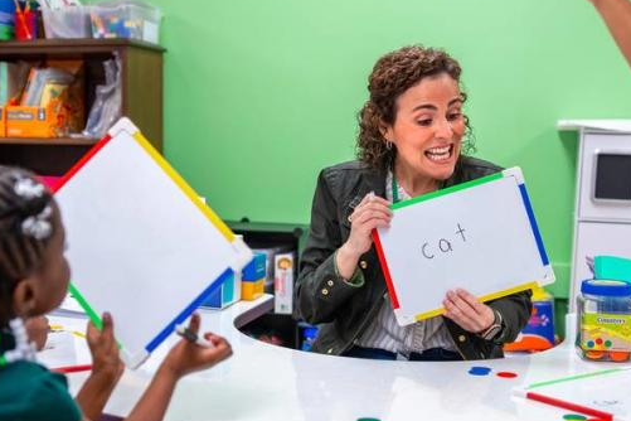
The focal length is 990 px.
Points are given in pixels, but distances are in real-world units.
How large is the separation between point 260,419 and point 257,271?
1.30 m

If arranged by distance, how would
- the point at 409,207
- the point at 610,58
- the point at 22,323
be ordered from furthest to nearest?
the point at 610,58 > the point at 409,207 > the point at 22,323

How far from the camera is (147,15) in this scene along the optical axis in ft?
12.9

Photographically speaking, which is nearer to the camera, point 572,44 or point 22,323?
point 22,323

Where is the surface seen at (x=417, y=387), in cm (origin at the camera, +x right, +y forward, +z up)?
(17, 159, -29)

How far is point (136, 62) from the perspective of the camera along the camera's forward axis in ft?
12.5

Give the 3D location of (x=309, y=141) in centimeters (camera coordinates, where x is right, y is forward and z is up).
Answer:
(-3, 394, 27)

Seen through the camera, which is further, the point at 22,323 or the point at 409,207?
the point at 409,207

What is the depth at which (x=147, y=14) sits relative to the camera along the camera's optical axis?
154 inches

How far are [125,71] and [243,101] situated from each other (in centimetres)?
50

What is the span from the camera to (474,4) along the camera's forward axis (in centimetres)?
373

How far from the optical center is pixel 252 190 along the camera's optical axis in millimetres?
4026

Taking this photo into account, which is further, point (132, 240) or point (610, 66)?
point (610, 66)

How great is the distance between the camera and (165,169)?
1575mm

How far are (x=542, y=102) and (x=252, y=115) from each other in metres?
1.13

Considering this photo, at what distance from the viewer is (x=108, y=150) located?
1.57 meters

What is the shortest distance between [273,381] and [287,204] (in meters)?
2.40

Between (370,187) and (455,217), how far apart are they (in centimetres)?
33

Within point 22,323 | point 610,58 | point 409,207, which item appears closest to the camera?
point 22,323

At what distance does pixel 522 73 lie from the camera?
3.70m

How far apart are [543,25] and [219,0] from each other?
4.16 feet

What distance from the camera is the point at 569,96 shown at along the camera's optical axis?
3.66 m

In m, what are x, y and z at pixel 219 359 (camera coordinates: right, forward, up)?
(-0.13, 1.35, -0.21)
